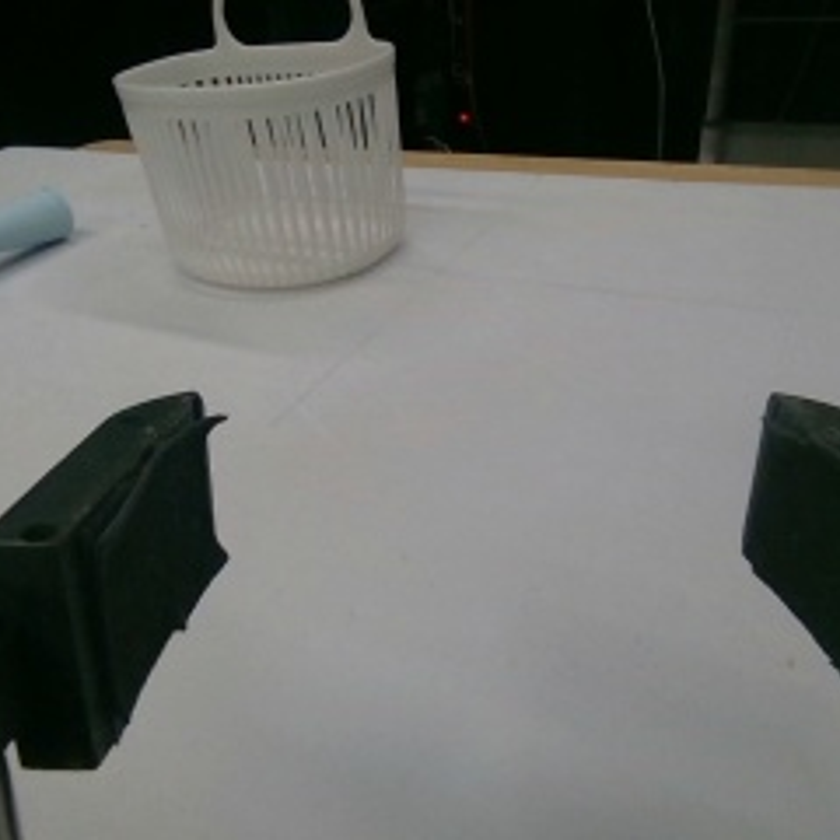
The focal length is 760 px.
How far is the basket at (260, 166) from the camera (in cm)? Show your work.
Real size ≈ 12.1 cm
Opposite edges: (136, 153), (398, 134)
Size in pixels = √((398 - 136)² + (153 - 134)²) = 263 px
Distance = focal length × real size / size in pixels = 760 × 12.1 / 263 = 35.0 cm
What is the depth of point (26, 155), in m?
0.64
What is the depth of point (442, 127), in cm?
170.3
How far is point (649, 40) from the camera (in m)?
1.47
